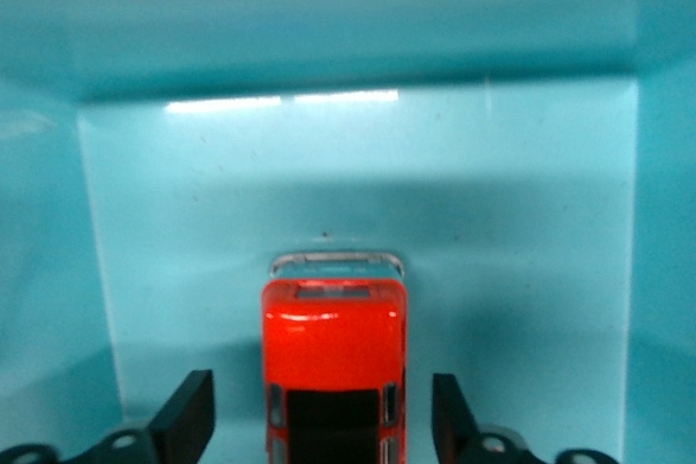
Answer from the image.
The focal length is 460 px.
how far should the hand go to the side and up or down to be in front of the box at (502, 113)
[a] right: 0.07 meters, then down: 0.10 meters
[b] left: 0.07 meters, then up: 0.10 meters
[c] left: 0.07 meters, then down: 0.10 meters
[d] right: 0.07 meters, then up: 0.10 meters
d
